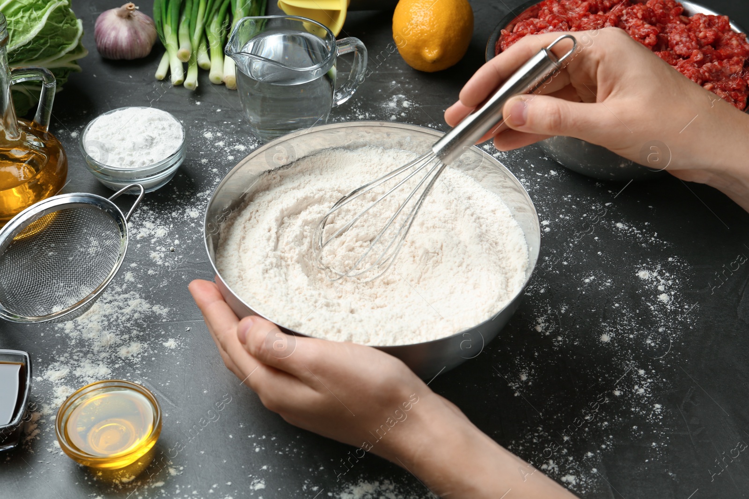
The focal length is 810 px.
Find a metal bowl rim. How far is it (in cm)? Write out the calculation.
Location: (377, 123)
Endpoints: (209, 201), (539, 249)
Span in pixels = √((539 − 209)² + (249 − 201)²) = 333 px
Actual span ≈ 23.8 cm
Depth = focal length × actual span / span in pixels = 810 × 23.8 / 333 = 57.9 cm
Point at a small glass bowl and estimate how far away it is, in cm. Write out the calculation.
Location: (135, 174)
Endpoints: (85, 162), (179, 167)
Span in pixels = √((179 − 85)² + (167 − 162)²) = 94 px
Actual span ≈ 7.4 cm
Depth = focal length × actual span / span in pixels = 810 × 7.4 / 94 = 63.8 cm
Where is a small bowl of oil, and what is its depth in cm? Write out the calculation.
Location: (108, 424)
Endpoints: (57, 435), (160, 412)
Span in pixels = √((160 − 57)² + (435 − 412)²) = 106 px
Actual span ≈ 6.8 cm
Depth = focal length × actual span / span in pixels = 810 × 6.8 / 106 = 52.0 cm
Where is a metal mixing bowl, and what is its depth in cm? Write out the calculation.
Location: (389, 139)
Endpoints: (239, 163), (527, 280)
Span in pixels = √((527 − 239)² + (280 − 163)²) = 311 px
Actual span ≈ 22.8 cm
Depth = focal length × actual span / span in pixels = 810 × 22.8 / 311 = 59.4 cm
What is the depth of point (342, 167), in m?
0.633
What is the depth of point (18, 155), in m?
0.617
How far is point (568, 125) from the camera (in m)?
0.527
